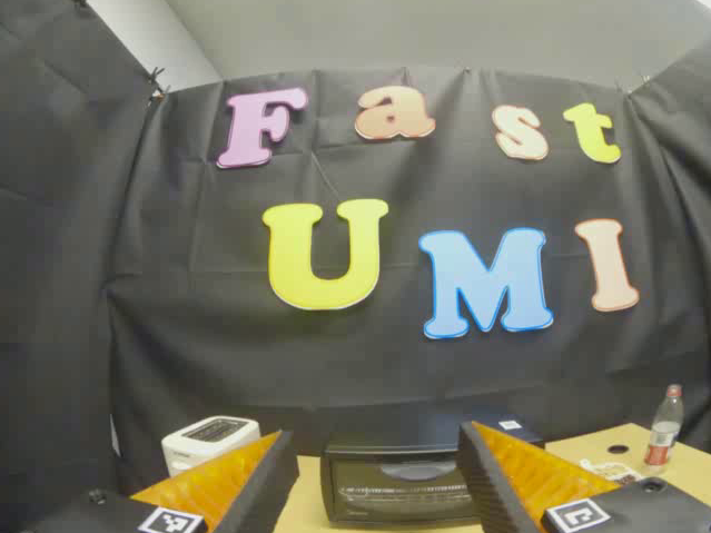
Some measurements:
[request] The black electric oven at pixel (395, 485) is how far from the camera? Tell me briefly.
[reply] About 474 mm from the camera.
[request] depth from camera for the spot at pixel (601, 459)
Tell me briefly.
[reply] About 564 mm from the camera.
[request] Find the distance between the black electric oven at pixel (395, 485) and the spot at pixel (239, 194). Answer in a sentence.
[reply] My estimate is 982 mm.
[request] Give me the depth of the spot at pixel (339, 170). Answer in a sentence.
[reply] That's 1067 mm.
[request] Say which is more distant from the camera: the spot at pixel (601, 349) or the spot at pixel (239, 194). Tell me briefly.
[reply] The spot at pixel (239, 194).
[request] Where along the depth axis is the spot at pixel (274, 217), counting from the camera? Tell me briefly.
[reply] Looks like 1018 mm.
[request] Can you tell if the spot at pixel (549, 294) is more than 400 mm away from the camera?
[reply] Yes.
